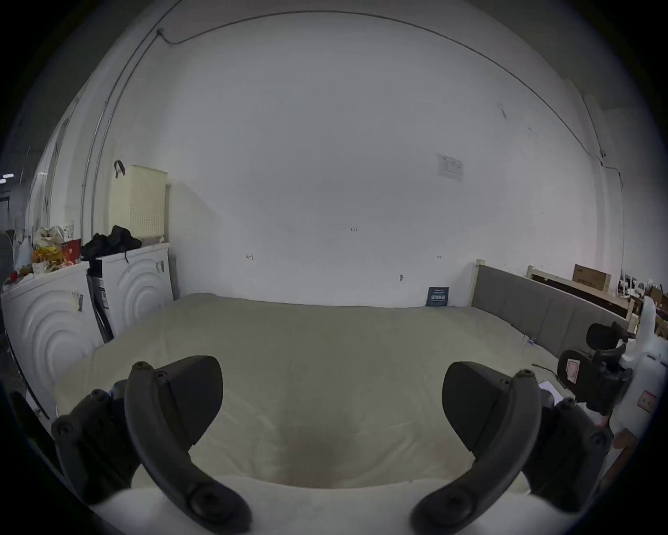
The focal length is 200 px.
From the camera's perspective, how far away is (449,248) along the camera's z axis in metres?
1.219

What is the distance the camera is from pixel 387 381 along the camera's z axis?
0.547 meters

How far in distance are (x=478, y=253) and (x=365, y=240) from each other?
896 mm

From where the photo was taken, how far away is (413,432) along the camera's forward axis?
0.351 metres

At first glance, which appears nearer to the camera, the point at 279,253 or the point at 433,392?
the point at 433,392

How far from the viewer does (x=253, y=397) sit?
436mm

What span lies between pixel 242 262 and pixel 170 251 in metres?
0.645

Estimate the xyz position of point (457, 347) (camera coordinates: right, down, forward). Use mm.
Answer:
(541, 346, 715)

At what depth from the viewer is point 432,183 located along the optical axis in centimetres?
113.4

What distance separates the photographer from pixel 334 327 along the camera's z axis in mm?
905

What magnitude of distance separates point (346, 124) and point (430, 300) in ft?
4.298

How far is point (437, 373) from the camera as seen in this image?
22.30 inches

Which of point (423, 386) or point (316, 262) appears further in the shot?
point (316, 262)

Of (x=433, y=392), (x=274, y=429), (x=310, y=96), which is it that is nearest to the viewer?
(x=274, y=429)

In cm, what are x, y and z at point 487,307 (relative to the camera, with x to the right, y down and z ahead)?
(100.6, 25.7, 103.4)

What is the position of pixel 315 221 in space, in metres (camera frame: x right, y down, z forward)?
(-0.115, -0.282, 1.156)

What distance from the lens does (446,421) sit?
0.363 metres

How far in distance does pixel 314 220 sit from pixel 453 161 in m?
1.076

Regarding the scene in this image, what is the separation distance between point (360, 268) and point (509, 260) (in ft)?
4.400

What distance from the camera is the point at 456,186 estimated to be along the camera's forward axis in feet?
3.741

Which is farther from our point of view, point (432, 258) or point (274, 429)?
point (432, 258)

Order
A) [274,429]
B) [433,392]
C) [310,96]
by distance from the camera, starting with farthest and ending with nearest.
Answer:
[310,96] > [433,392] > [274,429]

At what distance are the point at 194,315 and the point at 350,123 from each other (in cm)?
144.1
